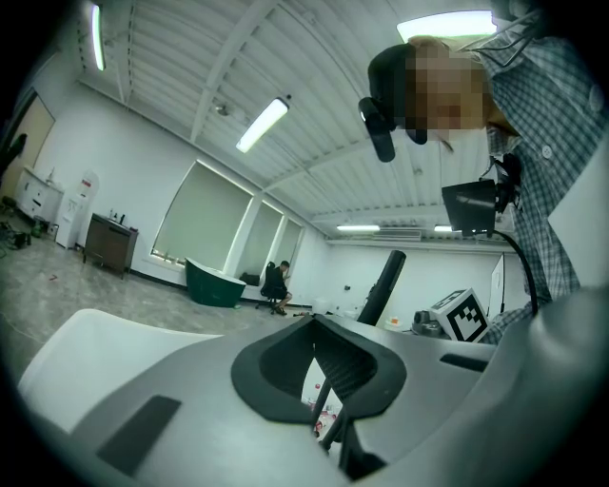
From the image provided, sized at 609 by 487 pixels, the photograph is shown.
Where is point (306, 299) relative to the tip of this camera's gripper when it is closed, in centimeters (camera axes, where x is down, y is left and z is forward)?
(183.0, 5.9, 451.0)

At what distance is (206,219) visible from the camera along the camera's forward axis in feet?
9.032

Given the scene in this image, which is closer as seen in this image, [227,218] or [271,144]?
[271,144]

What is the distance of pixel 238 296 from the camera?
2.615 metres

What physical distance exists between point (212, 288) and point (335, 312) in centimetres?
375.5

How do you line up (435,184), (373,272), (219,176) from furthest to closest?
(373,272) → (219,176) → (435,184)

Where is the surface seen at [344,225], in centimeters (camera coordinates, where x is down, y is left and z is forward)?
(-48.0, -101.8, 392.0)

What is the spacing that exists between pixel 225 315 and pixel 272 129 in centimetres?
318.0

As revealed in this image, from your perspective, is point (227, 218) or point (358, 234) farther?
point (358, 234)

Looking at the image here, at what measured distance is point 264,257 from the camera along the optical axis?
3716 mm

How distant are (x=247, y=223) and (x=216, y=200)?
0.914 meters

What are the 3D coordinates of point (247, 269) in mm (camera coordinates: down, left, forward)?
(670, 1518, 3414)

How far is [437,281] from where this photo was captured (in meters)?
3.062

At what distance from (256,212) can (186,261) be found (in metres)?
1.998

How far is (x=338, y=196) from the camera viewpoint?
10.728ft

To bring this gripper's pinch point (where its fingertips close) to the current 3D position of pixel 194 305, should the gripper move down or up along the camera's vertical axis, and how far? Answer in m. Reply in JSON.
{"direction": "down", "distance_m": 1.000}

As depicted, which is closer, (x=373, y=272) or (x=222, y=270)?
(x=222, y=270)

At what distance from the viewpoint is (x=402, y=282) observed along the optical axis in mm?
3599

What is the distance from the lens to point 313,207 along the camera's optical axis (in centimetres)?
409.4

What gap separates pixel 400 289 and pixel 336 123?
4.213 metres

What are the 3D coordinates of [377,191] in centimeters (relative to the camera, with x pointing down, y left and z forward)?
(-105.9, -141.4, 269.7)

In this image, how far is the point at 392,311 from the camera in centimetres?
350.6

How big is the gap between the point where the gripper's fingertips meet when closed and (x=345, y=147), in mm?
2439

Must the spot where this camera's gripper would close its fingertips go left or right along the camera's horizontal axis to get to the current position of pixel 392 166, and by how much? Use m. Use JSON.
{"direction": "right", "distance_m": 1.364}

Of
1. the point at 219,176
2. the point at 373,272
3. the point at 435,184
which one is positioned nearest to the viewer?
the point at 435,184

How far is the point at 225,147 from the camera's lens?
2.434 m

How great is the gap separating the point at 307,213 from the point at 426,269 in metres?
3.848
